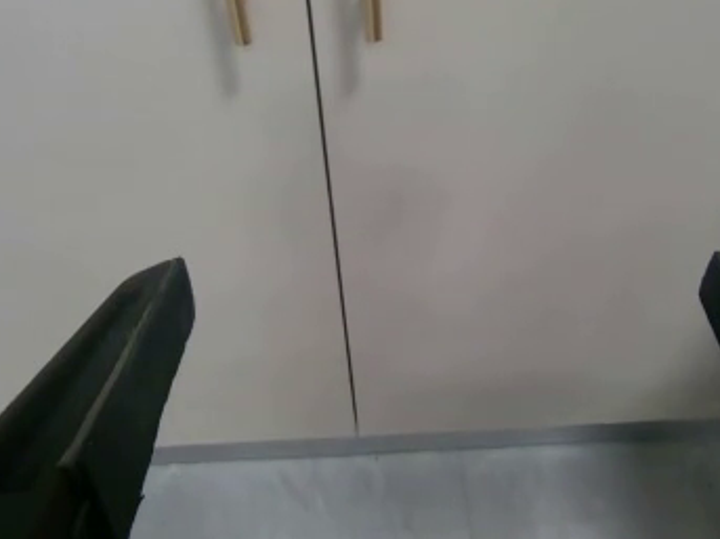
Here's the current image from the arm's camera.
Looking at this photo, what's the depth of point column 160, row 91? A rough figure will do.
0.46 m.

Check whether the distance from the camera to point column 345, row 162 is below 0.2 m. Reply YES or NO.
NO

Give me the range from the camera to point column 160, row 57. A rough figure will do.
Point column 160, row 57 sits about 0.44 m away.

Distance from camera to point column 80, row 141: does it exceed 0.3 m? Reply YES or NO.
YES

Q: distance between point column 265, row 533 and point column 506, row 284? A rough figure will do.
approx 0.40 m

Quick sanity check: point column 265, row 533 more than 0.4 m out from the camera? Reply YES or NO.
YES

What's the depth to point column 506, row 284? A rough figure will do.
Point column 506, row 284 sits about 0.58 m away.

